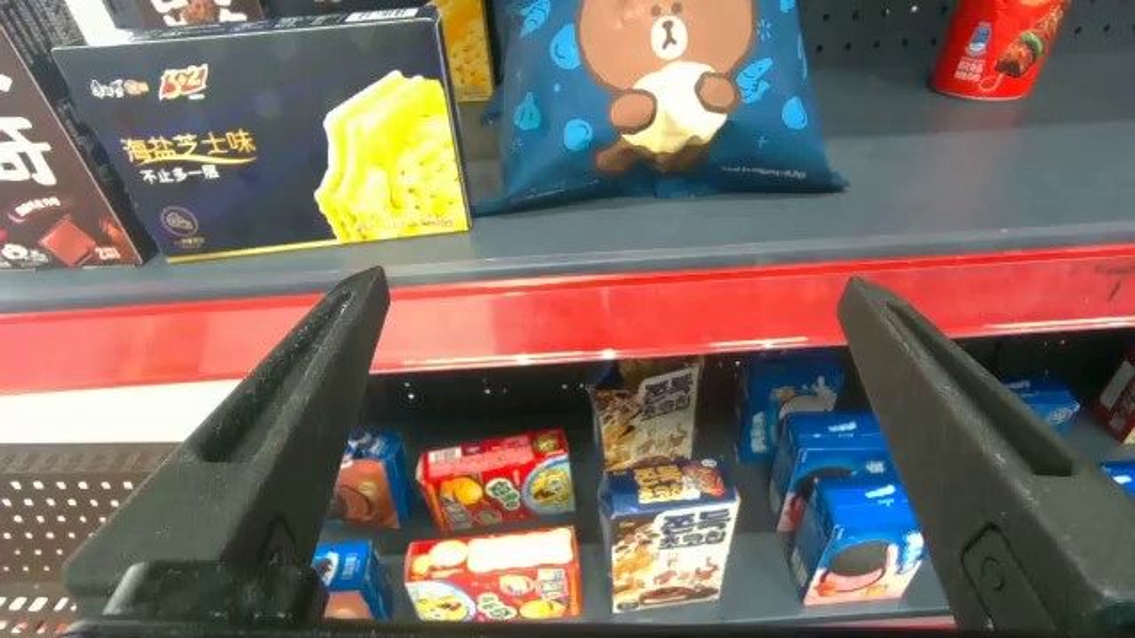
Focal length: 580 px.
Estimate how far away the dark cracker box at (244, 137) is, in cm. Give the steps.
Physical size ~ 15.7 cm
Edge pixels: (106, 152), (454, 116)
Size in the image = sqrt((454 - 106)**2 + (152 - 116)**2) = 350 px
Distance = focal length * physical size / size in the image = 580 * 15.7 / 350 = 26.0 cm
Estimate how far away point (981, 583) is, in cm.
8.0
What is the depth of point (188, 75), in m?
0.241
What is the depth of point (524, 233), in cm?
28.9
